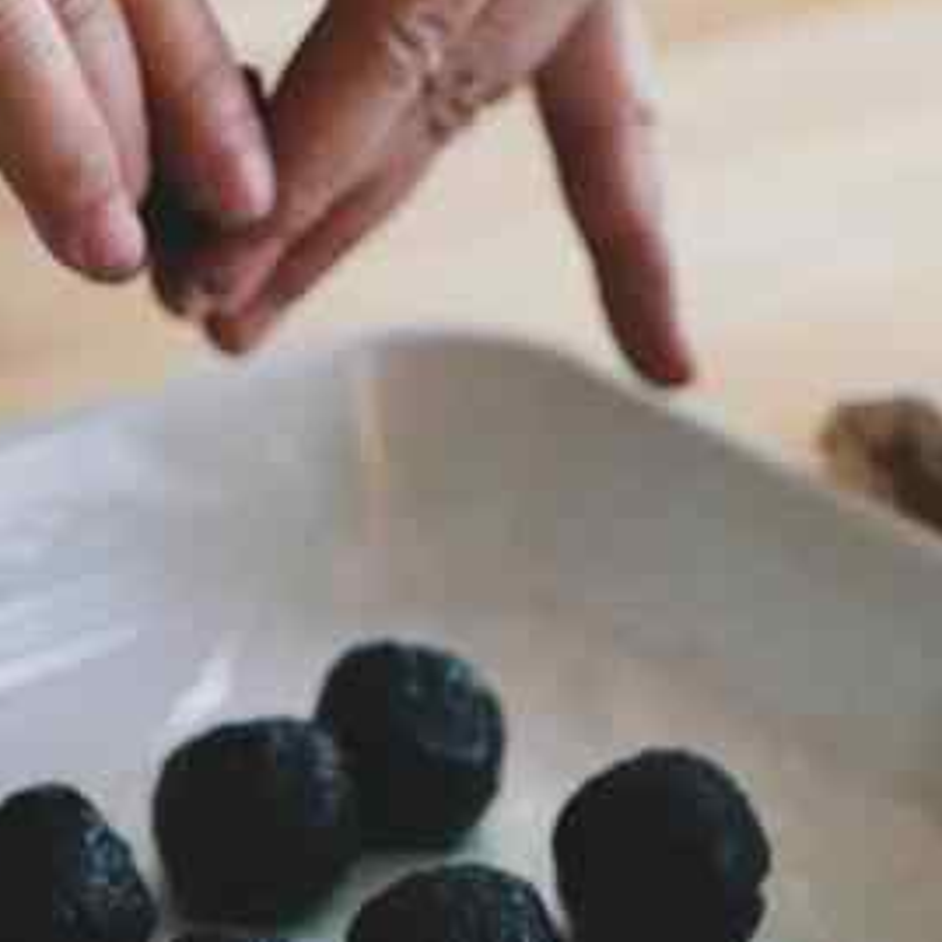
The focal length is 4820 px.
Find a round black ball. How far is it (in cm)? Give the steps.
Pixel: (414, 740)
Edges: (376, 646), (453, 842)
Span in pixels = sqrt((453 - 376)^2 + (842 - 646)^2) = 211 px
Real span ≈ 2.8 cm
Distance = focal length * real span / span in pixels = 4820 * 2.8 / 211 = 64.0 cm
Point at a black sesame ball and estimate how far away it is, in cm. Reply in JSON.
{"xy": [43, 877], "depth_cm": 60.8}
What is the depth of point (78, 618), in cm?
70.5
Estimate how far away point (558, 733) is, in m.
0.673
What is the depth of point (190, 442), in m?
0.727
